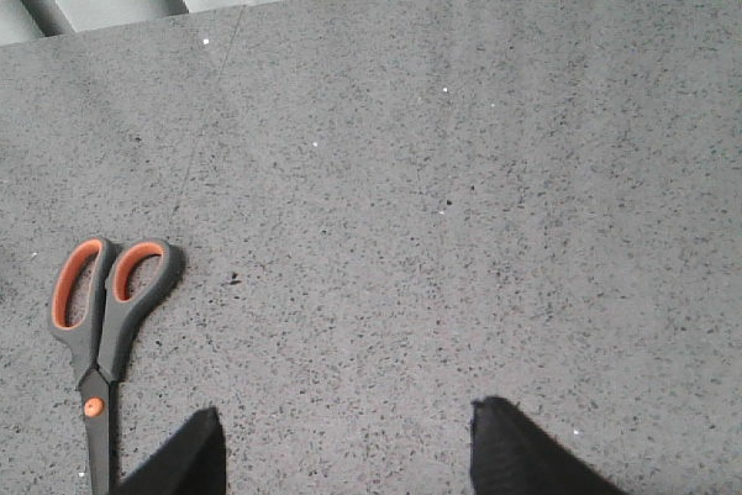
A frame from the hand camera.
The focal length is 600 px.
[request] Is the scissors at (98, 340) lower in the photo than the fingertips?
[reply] No.
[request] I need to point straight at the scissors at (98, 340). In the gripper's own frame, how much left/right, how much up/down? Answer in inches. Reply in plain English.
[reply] To center the scissors at (98, 340) on the tool axis, the gripper moves 5.5 inches to the left and 3.1 inches down.
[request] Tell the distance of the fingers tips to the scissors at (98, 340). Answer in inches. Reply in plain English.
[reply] Measured from the fingertips, the scissors at (98, 340) are 10.4 inches away.
